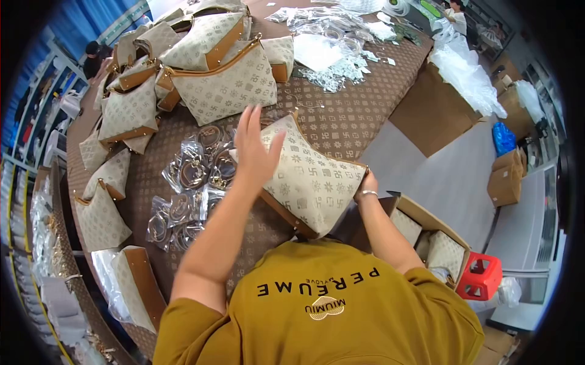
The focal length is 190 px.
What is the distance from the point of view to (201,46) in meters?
0.403

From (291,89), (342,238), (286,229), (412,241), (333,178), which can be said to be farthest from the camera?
(342,238)

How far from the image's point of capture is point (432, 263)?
702 millimetres

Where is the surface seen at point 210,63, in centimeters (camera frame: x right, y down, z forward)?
(-23.7, -39.2, 46.8)

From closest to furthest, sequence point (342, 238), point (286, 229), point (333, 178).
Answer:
point (333, 178)
point (286, 229)
point (342, 238)

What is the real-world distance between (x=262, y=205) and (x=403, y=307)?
16.86 inches

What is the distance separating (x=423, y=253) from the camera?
87.7 cm

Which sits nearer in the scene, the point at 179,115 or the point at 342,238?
the point at 179,115

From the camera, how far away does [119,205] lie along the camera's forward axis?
567 mm

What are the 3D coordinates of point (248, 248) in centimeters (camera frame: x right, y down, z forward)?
(-10.2, 17.4, 49.8)

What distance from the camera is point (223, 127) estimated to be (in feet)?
1.902

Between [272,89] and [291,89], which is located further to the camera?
[291,89]

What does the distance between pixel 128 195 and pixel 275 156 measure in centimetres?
67.7

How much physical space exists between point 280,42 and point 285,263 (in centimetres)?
69.7

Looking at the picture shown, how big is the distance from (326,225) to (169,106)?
0.685m

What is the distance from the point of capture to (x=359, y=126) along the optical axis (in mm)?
556

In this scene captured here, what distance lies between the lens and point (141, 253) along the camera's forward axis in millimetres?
454

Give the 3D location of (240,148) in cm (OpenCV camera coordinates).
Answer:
(-7.8, -6.6, 31.7)

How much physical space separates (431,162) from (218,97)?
155.3 cm

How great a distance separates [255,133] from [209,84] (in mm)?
292

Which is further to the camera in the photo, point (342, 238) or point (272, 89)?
point (342, 238)

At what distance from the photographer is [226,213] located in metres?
0.286

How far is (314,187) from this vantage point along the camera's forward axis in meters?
0.380
